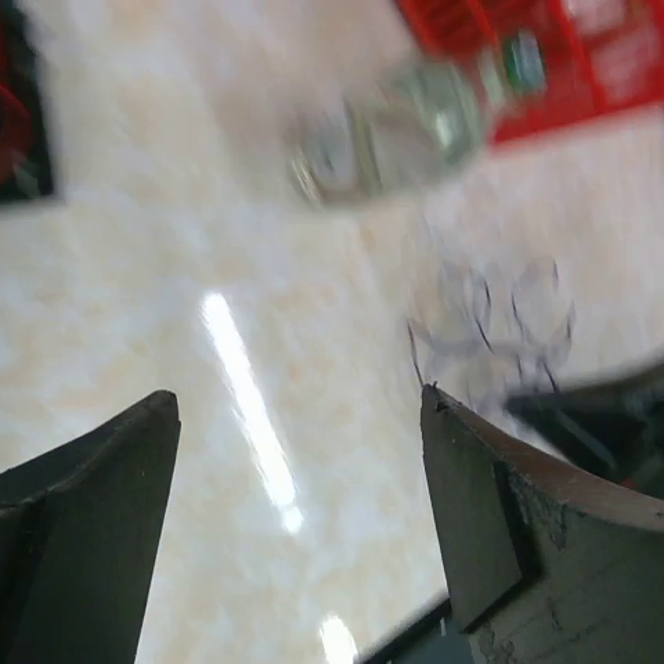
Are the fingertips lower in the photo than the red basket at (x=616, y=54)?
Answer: Yes.
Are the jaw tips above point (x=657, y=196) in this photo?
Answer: No.
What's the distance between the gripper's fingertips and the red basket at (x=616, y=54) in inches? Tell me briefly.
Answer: Roughly 12.1in.
